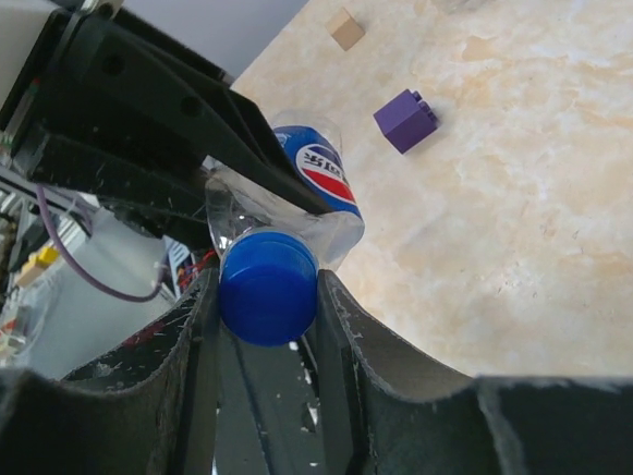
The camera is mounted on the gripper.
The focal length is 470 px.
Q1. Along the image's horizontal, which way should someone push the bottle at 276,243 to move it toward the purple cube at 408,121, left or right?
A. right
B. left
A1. A

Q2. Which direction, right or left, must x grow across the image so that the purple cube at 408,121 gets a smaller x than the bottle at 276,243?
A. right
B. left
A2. B

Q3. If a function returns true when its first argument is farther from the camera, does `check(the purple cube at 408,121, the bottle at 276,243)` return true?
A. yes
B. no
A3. A

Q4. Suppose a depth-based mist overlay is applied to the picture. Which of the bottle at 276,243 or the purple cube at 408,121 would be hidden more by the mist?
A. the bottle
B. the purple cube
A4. B

